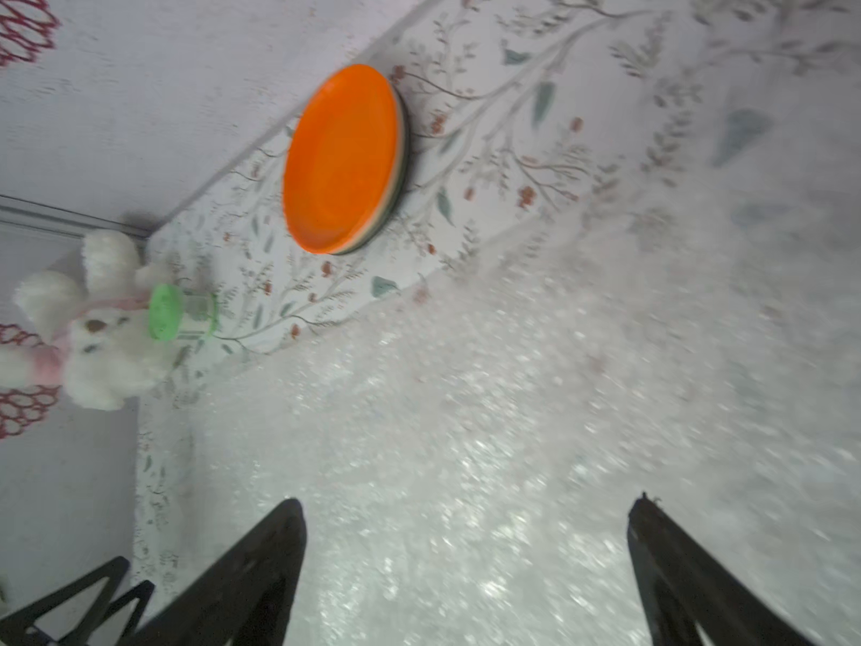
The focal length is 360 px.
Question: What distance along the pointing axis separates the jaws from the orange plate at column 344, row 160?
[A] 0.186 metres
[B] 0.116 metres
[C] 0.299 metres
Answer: C

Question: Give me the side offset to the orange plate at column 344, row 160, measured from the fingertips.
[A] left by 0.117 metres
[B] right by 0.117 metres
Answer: A

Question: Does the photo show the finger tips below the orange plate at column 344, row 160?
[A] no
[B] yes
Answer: B

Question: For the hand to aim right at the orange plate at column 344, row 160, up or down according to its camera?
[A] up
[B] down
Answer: A

